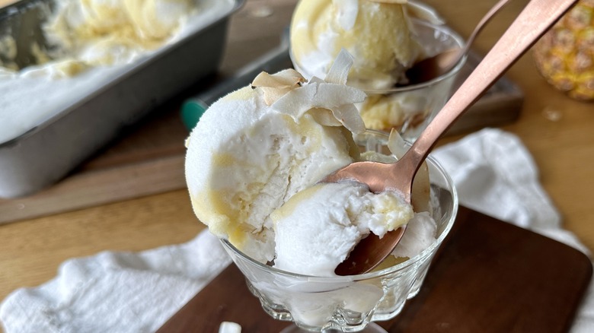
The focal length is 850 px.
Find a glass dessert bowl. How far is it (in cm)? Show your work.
Pixel: (410, 97)
Edge pixels: (368, 128), (462, 39)
Span in pixels = √((462 − 368)² + (128 − 39)²) = 129 px
Real span ≈ 6.8 cm
Depth = focal length × real span ÷ span in pixels = 850 × 6.8 ÷ 129 = 44.8 cm
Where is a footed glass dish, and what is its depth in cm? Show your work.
Pixel: (349, 290)
Edge pixels: (274, 318), (457, 208)
Span in pixels = √((457 − 274)² + (318 − 208)²) = 214 px
Real span ≈ 8.7 cm
Depth = focal length × real span ÷ span in pixels = 850 × 8.7 ÷ 214 = 34.6 cm
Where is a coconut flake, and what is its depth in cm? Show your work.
Pixel: (277, 84)
Edge pixels: (252, 86), (304, 77)
Span in pixels = √((304 − 252)² + (86 − 77)²) = 53 px
Real span ≈ 2.1 cm
Depth = focal length × real span ÷ span in pixels = 850 × 2.1 ÷ 53 = 33.7 cm
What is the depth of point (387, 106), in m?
0.44
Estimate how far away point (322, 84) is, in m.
0.33
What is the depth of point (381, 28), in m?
0.43
